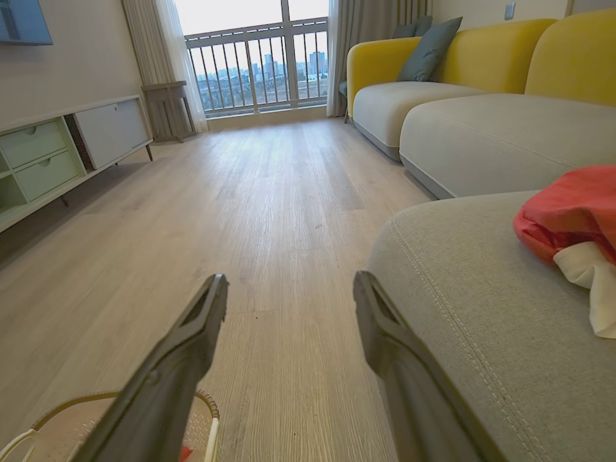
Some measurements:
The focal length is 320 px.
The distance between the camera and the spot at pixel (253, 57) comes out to 3.65 m.
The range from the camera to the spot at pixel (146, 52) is 3.19 m.
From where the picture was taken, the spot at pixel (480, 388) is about 0.26 m away.
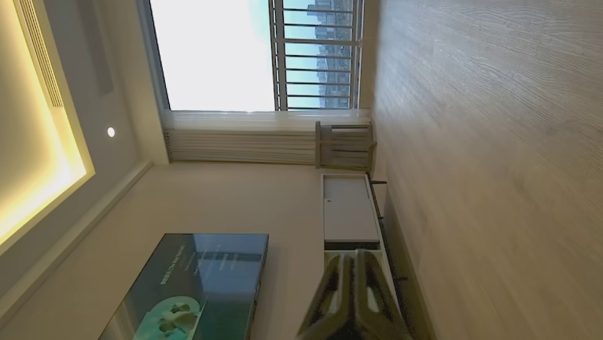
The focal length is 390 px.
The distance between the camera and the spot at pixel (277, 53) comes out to 4.20 m.
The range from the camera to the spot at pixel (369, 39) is 3.70 m.
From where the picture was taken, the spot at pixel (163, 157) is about 4.56 m away.
